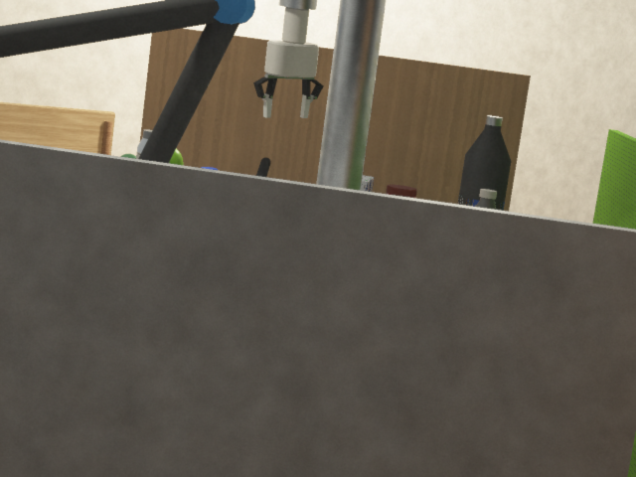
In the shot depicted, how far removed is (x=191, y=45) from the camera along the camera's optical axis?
9.121 ft

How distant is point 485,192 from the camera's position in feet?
7.399

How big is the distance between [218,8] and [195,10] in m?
0.035

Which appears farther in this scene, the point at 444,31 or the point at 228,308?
the point at 444,31

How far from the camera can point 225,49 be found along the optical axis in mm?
1923

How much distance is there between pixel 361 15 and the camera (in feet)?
5.936

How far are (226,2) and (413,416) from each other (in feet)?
2.759

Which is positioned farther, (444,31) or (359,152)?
(444,31)

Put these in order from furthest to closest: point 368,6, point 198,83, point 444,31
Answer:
point 444,31, point 198,83, point 368,6

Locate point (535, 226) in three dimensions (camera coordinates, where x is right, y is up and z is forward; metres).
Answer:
(0.215, 0.012, 1.242)

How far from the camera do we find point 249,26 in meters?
4.975

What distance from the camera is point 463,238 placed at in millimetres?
1249

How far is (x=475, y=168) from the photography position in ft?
7.712

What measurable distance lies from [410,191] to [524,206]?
353.9 centimetres

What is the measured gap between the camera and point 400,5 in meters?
5.295

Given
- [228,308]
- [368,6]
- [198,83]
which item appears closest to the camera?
[228,308]

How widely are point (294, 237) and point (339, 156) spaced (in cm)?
59.5

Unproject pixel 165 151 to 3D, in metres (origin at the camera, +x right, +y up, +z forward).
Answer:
(-0.237, 0.135, 1.949)

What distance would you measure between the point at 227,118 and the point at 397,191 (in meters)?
0.563

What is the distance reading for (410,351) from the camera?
1.271 metres

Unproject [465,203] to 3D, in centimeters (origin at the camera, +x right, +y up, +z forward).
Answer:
(27.8, 6.7, 236.9)

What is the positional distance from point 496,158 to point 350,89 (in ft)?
1.952
